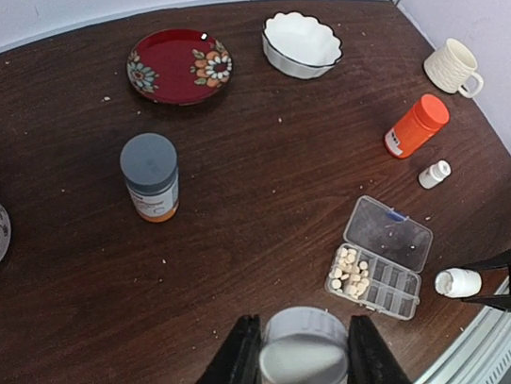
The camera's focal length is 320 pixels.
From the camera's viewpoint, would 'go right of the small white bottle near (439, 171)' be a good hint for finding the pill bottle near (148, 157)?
No
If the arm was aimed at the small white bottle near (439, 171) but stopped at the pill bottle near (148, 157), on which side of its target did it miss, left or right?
Left
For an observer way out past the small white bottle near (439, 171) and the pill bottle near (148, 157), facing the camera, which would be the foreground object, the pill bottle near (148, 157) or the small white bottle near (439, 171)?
The small white bottle
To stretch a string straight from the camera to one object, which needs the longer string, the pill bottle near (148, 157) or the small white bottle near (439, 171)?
The small white bottle
